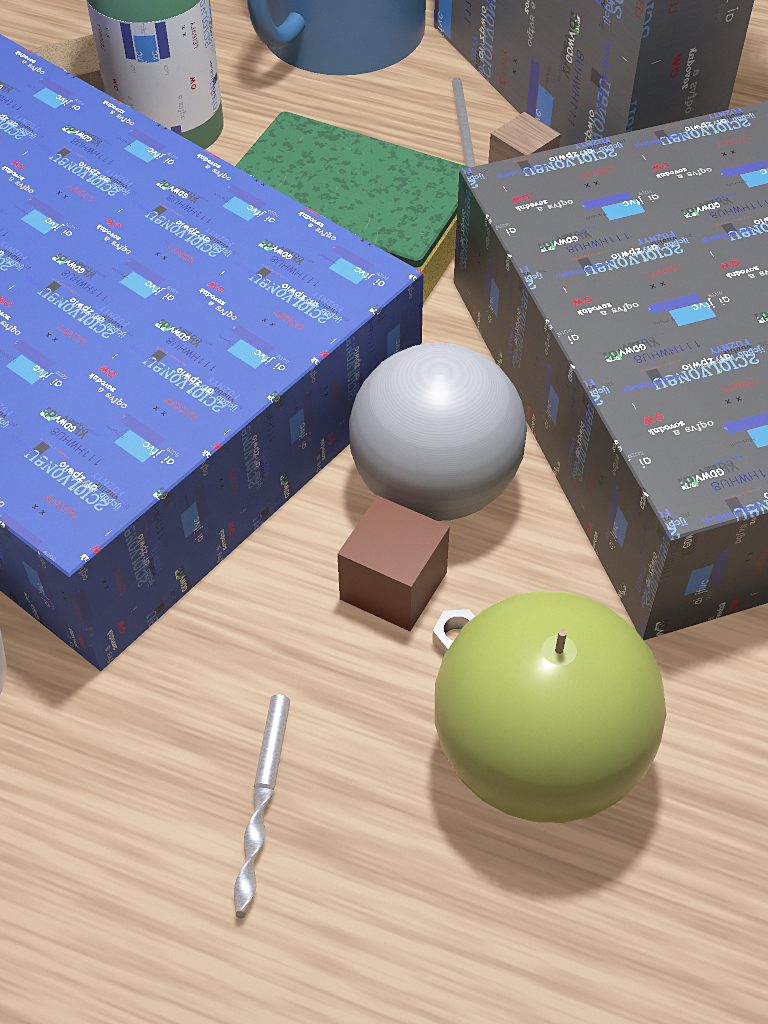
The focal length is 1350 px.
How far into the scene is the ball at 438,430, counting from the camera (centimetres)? 47.6 centimeters
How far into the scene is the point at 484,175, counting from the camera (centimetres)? 55.1 centimeters
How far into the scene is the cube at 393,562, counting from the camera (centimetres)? 47.8 centimeters
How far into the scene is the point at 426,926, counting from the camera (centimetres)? 43.0 centimeters
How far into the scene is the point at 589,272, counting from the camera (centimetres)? 51.6 centimeters
